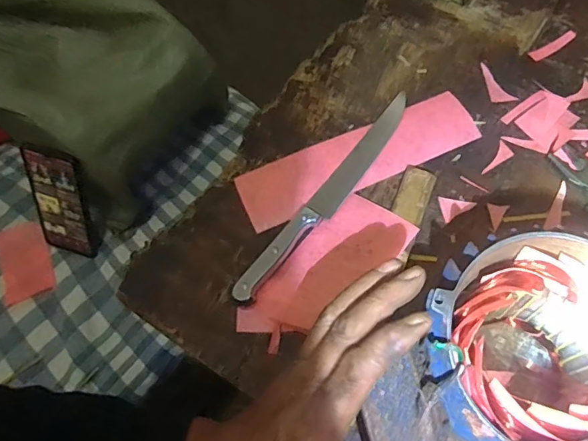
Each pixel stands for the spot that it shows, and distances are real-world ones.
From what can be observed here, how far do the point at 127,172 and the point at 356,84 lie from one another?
340 mm

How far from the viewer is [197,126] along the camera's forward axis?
2.580 ft

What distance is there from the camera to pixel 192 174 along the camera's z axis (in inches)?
29.85

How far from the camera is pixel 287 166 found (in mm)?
516

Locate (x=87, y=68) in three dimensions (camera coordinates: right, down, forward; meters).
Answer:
(-0.265, -0.200, 0.669)

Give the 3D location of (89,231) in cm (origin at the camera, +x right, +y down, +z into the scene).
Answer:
(-28.6, 1.6, 72.3)

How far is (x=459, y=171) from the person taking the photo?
487 mm

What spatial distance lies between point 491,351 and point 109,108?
531mm

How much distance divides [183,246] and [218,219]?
43 millimetres

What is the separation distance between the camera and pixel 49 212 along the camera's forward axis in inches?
28.10

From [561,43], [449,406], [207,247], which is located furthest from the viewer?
[561,43]

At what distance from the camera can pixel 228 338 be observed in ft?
1.459

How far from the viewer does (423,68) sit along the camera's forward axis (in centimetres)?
55.2

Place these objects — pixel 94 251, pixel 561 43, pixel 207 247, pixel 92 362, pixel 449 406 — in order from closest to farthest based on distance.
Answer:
pixel 449 406 < pixel 207 247 < pixel 561 43 < pixel 92 362 < pixel 94 251

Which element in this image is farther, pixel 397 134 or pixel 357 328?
pixel 397 134

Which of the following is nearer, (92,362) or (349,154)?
(349,154)

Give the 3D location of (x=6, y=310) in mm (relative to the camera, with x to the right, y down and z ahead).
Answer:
(-388, 124, 715)

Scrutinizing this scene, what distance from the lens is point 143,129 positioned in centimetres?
66.5

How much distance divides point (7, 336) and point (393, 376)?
0.599 metres

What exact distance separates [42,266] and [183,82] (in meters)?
0.333

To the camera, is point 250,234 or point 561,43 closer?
point 250,234

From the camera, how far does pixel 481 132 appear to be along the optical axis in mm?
502

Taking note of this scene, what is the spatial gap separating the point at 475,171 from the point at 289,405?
13.11 inches
